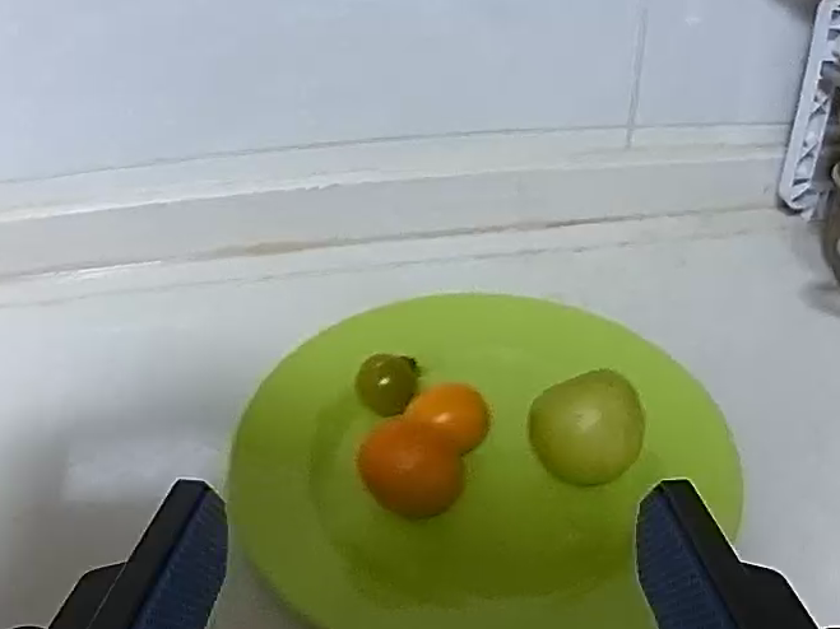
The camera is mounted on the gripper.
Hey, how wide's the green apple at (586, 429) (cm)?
Looks like 4.7 cm.
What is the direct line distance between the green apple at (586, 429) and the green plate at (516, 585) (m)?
Approximately 0.070 m.
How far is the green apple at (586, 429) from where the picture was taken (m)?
Its depth is about 0.314 m.
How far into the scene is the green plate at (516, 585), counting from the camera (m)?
About 0.290 m.
